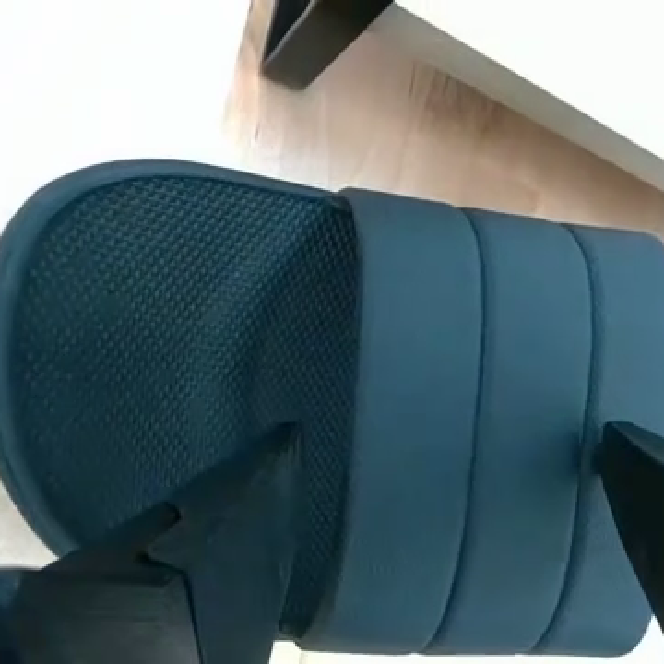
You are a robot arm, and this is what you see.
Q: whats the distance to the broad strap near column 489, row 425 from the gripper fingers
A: 17 millimeters
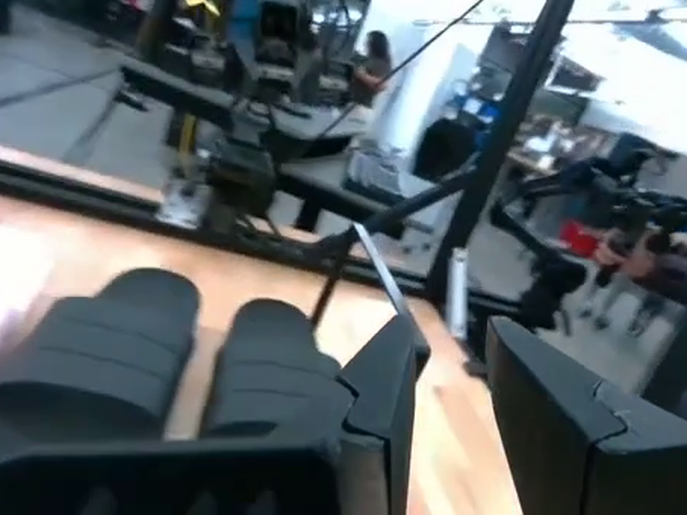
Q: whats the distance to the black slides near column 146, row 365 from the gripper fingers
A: 246 millimeters
